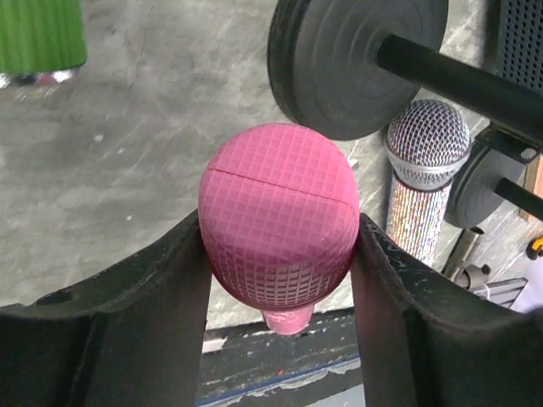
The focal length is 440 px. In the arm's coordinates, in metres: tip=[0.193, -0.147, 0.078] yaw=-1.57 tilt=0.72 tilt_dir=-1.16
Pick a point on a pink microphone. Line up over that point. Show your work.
Pink microphone: pixel (279, 190)
Going straight down, the gripper lands at: (190, 132)
Gap right in the picture ≈ -0.019 m (measured in the arm's xy plane; from this camera angle, the point appears right of the landing spot)
Gap up in the picture ≈ 0.037 m (measured in the arm's xy plane; from this camera angle, the point appears below the landing spot)
Picture right, in the arm's axes = (cos(yaw), sin(yaw)) = (cos(-1.57), sin(-1.57)) = (0.001, -1.000)
Picture up, in the arm's axes = (-sin(yaw), cos(yaw)) = (1.000, 0.001)
Move = gap right × picture right + gap up × picture up = -0.019 × (0.001, -1.000) + 0.037 × (1.000, 0.001) = (0.037, 0.019) m
Target = tip + move = (0.193, -0.147) + (0.037, 0.019) = (0.230, -0.128) m
Distance to move = √(0.037² + 0.019²) = 0.042 m
Lined up already (within 0.02 m)? 0.042 ≥ 0.02, so no
